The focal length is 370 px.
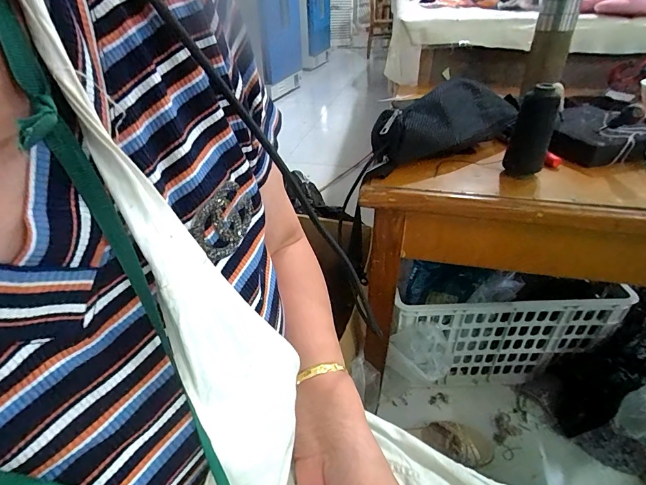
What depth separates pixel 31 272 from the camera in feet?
0.43

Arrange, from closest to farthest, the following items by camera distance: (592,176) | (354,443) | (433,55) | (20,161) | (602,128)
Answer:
1. (20,161)
2. (354,443)
3. (592,176)
4. (602,128)
5. (433,55)

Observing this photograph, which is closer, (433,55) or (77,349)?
(77,349)

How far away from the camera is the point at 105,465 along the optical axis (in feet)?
0.48

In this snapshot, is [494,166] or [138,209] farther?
[494,166]

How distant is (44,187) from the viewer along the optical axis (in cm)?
13.3

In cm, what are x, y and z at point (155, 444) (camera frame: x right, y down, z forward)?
(-7.3, 8.9, 16.2)

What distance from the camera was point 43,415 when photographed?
5.34 inches

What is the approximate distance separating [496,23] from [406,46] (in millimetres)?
390

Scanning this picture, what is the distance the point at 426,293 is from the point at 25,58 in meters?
0.78

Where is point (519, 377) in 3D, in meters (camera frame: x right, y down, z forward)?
(0.462, 0.318, 0.868)

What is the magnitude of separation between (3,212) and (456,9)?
5.265 ft

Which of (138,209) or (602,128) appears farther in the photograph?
(602,128)

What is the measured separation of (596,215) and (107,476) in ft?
1.66

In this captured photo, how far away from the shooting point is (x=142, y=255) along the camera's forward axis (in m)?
0.15

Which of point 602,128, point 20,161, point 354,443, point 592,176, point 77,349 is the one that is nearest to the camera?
point 20,161

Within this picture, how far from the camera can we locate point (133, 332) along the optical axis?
15.9 centimetres

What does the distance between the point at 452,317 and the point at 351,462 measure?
568 mm

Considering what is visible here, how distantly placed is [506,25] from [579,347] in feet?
2.91

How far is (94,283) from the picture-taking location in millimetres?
149

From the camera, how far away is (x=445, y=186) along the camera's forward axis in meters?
0.48

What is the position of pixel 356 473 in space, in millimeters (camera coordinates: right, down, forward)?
(22, 153, 244)

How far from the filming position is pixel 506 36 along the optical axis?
1033 mm
